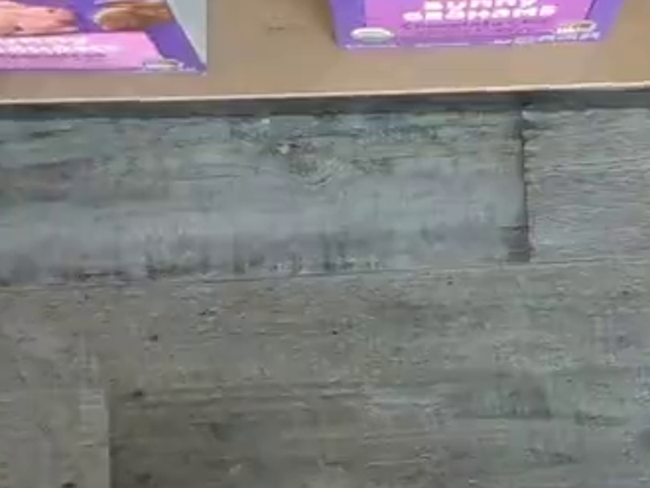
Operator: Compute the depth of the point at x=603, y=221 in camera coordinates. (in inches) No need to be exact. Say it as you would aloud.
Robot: Twenty-six inches.
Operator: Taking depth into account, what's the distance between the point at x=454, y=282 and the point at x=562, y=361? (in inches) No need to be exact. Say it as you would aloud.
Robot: Three inches.
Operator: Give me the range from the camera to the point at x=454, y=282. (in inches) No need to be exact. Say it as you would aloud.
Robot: Twenty-six inches.
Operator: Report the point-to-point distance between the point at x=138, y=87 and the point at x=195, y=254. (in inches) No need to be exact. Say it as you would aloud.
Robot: Four inches.
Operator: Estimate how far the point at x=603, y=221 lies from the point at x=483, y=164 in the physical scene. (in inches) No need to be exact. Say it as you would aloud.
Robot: Three inches.
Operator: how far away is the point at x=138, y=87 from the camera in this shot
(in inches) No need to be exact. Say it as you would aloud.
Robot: Twenty-five inches.
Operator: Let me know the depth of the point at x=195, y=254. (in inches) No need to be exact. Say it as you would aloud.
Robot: Twenty-seven inches.
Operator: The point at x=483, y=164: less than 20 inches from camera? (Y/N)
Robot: N.
